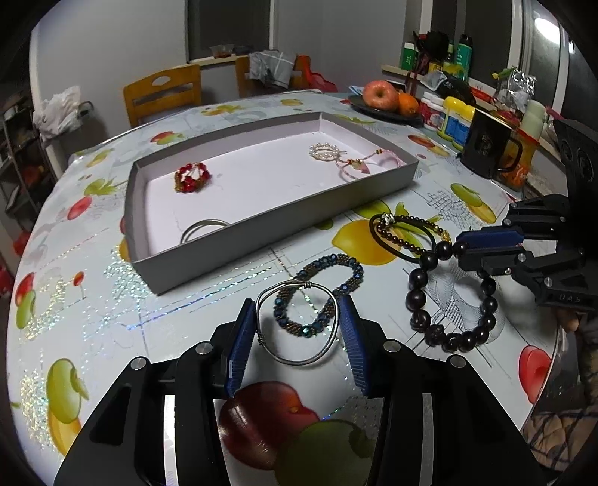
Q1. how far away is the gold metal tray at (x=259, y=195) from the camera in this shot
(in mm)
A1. I can't spot any gold metal tray.

Q2. How far does the surface at (x=367, y=115) sit from the surface at (x=275, y=280) (mm)?
A2. 503mm

